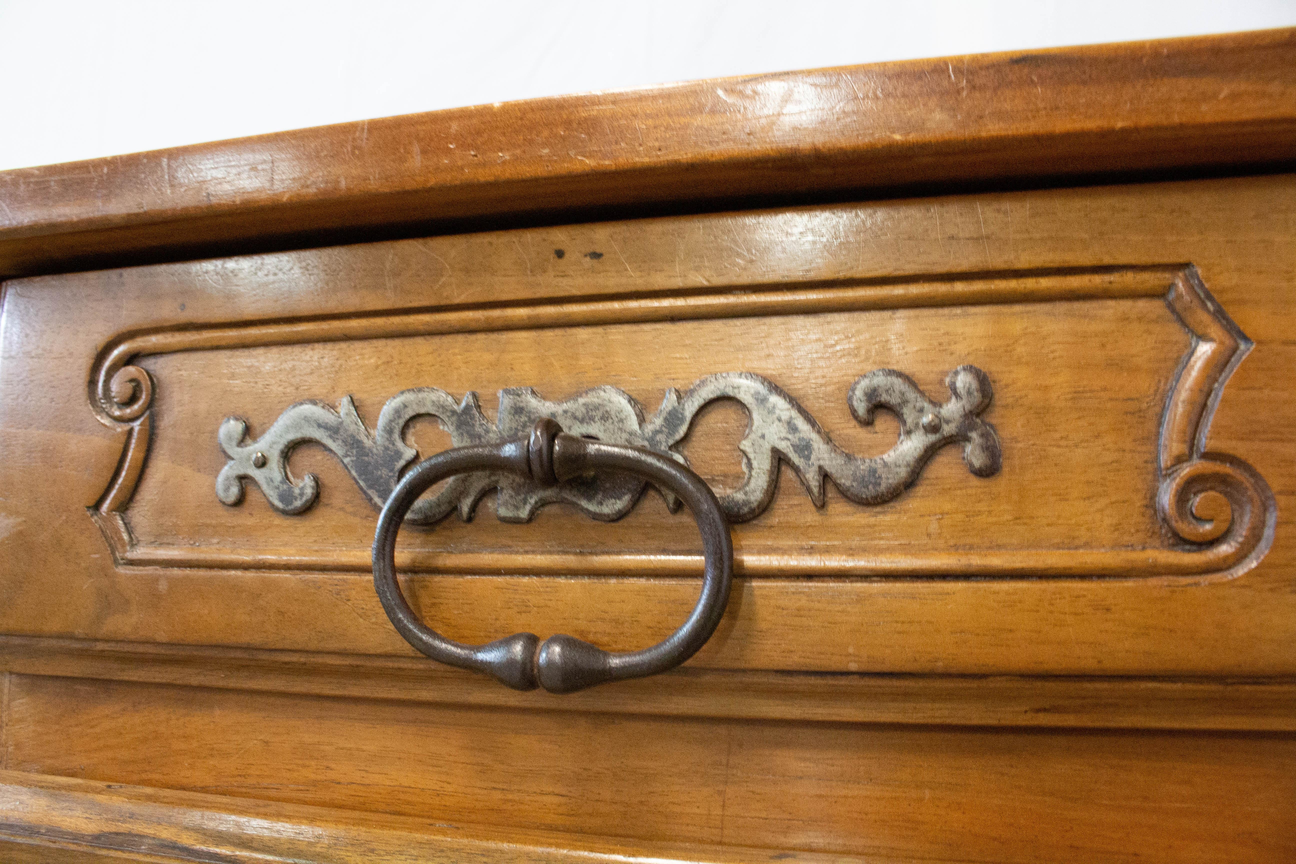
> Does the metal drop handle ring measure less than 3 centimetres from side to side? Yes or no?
No.
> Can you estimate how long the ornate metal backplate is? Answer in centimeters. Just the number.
18.5
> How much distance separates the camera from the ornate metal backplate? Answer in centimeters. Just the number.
19.2
